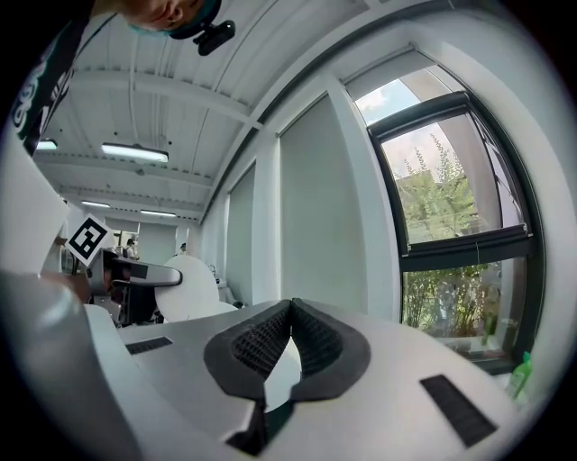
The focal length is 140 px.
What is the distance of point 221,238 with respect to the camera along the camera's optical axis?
2844 millimetres

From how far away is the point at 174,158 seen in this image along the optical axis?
6.684 feet

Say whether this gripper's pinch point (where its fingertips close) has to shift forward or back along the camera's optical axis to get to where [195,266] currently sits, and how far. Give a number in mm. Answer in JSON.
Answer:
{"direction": "forward", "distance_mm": 100}

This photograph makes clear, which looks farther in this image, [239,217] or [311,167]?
[239,217]

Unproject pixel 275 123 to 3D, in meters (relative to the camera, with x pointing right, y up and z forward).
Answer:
(-0.152, 1.254, 1.329)

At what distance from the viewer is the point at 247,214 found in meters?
2.021

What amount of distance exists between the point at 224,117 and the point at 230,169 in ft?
3.368

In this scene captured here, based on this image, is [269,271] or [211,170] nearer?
[269,271]

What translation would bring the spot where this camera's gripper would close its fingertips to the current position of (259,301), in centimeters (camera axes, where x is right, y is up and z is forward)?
(-25.6, -56.7, 102.7)

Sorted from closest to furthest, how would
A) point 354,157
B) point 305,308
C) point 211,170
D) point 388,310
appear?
1. point 305,308
2. point 388,310
3. point 354,157
4. point 211,170

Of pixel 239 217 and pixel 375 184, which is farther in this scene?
pixel 239 217

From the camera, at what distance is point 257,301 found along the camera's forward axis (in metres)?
1.161

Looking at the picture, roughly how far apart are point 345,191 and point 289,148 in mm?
845

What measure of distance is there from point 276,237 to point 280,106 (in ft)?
4.618

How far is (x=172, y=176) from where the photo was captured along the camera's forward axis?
7.601ft

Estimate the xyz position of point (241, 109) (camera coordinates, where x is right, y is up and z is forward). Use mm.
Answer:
(-582, 1510, 1288)

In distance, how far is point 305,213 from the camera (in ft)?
3.321

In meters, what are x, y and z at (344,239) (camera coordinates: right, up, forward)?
(0.318, -0.044, 0.738)

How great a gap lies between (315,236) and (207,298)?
78.9 cm

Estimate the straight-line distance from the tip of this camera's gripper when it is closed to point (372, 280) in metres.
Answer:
0.596

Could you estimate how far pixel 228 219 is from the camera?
111.96 inches

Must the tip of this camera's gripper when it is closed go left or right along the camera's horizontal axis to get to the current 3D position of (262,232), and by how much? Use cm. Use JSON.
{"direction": "left", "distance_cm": 21.8}

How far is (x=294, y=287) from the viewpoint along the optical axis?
1032 mm

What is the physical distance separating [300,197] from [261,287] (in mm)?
832

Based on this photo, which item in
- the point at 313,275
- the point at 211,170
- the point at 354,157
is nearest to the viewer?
the point at 354,157

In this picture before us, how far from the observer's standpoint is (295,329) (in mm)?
93

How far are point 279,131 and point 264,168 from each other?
0.585 metres
